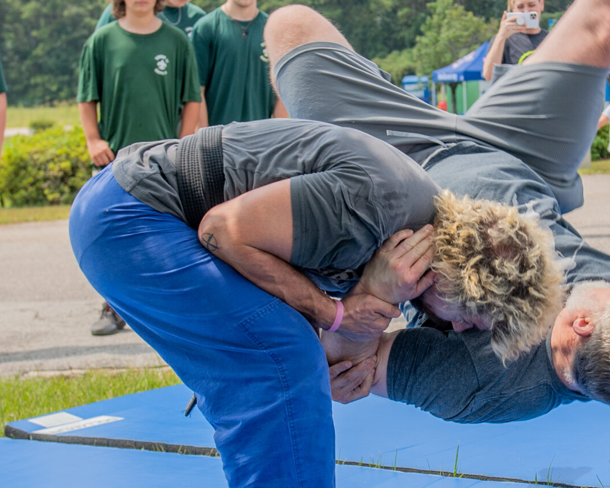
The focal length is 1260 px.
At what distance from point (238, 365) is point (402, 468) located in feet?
5.00

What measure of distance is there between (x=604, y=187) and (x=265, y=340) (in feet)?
49.3

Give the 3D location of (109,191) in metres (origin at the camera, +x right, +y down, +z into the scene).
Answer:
(-0.45, -0.12, 2.96)

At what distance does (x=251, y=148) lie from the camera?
2854 millimetres

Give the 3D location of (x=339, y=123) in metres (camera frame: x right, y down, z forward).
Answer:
(0.10, -0.34, 3.58)

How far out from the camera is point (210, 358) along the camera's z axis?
9.47 feet

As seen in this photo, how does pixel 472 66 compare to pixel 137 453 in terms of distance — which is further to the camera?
pixel 472 66

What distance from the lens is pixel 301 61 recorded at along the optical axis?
3.62 m

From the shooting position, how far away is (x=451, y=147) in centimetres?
347

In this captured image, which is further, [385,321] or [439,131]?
[439,131]

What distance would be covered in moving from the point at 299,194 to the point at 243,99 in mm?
4887

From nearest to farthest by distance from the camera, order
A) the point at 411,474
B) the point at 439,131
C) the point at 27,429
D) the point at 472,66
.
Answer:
the point at 439,131, the point at 411,474, the point at 27,429, the point at 472,66

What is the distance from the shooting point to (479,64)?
27287mm

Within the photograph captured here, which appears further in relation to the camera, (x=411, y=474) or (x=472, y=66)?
(x=472, y=66)

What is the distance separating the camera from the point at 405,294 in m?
2.80

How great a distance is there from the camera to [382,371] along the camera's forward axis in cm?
332

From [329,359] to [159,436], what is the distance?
1.69 meters

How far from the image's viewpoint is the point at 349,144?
2.74 meters

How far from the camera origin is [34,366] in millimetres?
6961

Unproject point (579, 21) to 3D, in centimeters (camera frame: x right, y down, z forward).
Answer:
(79, -64, 355)

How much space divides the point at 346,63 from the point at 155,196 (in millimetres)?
942

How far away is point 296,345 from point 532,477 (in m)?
1.48

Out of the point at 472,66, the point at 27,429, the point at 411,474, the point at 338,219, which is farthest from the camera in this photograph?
the point at 472,66
